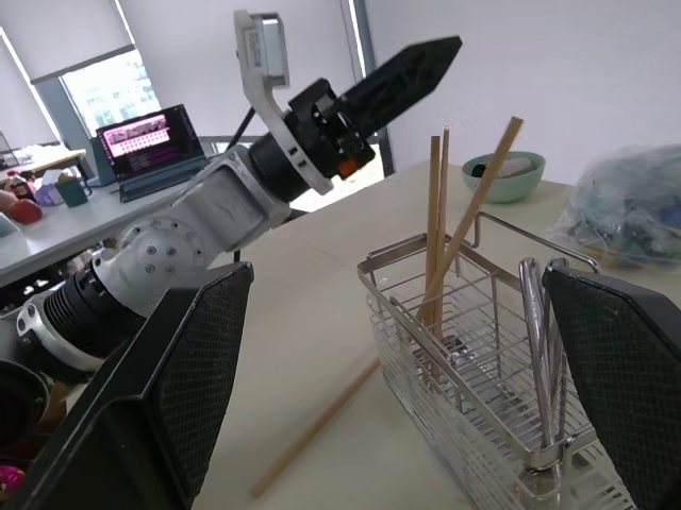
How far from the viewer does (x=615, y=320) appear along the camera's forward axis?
0.075 meters

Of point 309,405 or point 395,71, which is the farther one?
point 309,405

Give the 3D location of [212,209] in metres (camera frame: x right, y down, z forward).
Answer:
(-0.076, -0.028, 0.260)

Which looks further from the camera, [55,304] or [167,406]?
[55,304]

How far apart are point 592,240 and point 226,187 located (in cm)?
42.5

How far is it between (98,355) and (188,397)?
0.240 m

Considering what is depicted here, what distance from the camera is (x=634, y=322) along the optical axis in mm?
70

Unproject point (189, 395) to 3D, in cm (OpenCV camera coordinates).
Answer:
(-2.3, 2.2, 6.6)

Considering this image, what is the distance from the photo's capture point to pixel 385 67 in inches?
9.48

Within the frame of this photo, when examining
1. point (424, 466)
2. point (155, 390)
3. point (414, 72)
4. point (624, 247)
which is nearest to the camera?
point (155, 390)

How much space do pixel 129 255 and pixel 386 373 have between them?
0.265m

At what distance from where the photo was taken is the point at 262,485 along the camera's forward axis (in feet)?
1.161

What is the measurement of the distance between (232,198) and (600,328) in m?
0.223

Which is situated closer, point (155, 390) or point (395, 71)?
point (155, 390)

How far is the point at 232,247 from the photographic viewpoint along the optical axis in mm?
271

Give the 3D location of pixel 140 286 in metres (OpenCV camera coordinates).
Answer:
(-0.116, 0.019, 0.251)

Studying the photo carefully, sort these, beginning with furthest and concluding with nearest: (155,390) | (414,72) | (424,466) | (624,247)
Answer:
(624,247) → (424,466) → (414,72) → (155,390)

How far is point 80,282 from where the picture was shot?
0.851ft

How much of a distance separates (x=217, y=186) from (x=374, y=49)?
900mm

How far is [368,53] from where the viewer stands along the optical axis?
41.17 inches

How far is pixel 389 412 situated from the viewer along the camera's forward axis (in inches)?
15.34

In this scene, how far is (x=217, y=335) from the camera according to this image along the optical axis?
0.255 ft

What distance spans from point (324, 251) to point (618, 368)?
636mm
